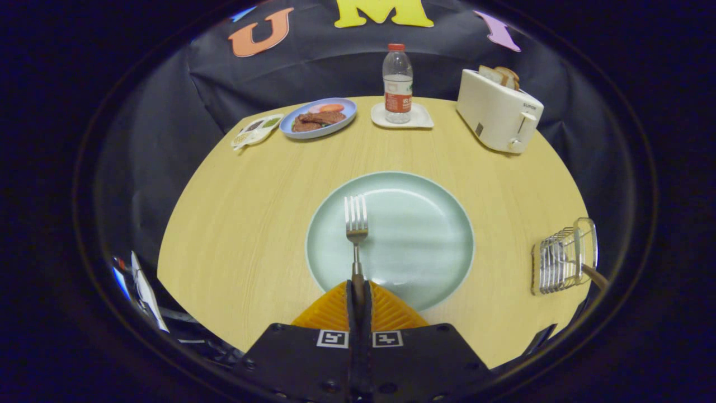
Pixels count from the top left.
Check whether the distance from the camera to the point at [353, 142] is below 20 inches. Yes or no?
Answer: yes
Please report the distance between the lens and the point at [414, 214].
Answer: approx. 9.5 inches
Please tell me the depth of the point at [448, 195] as seen from the camera.
Answer: approx. 9.0 inches
Camera-to-point at [400, 207] range?
Answer: approx. 9.8 inches
Tell me: the point at [286, 283] or the point at [240, 212], which is nearer the camera?
Answer: the point at [286, 283]
what is distance of the point at [395, 279] to the camera
Answer: approx. 7.8 inches
